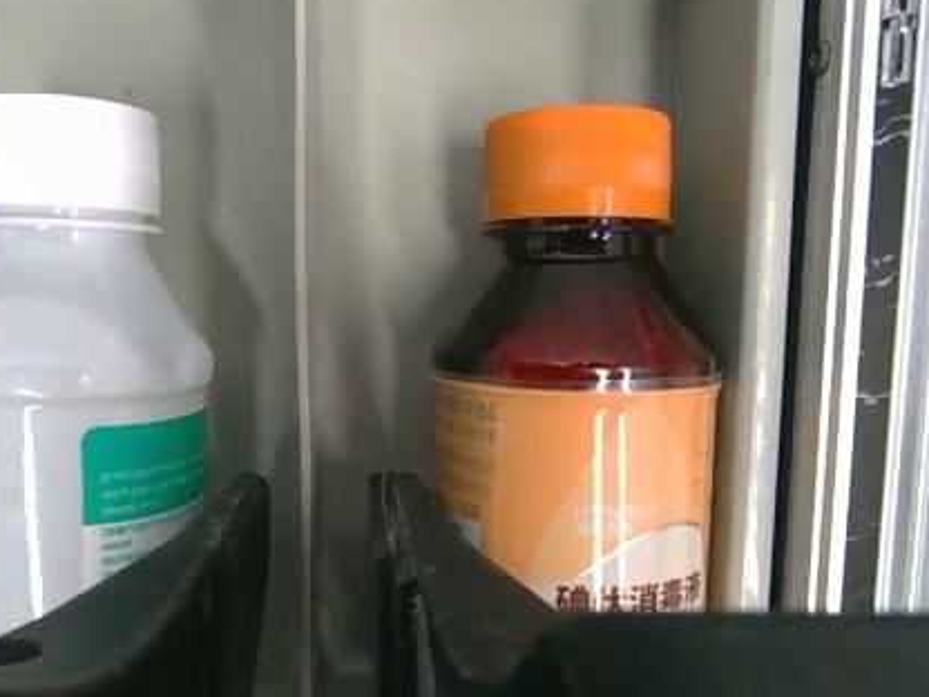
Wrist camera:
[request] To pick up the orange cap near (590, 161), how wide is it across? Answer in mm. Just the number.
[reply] 16
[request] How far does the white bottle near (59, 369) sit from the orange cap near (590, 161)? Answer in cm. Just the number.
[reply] 7.9
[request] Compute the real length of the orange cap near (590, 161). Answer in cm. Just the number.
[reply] 2.6
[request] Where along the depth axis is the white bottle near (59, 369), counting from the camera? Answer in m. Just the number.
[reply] 0.118
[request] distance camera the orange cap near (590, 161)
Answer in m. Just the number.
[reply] 0.124
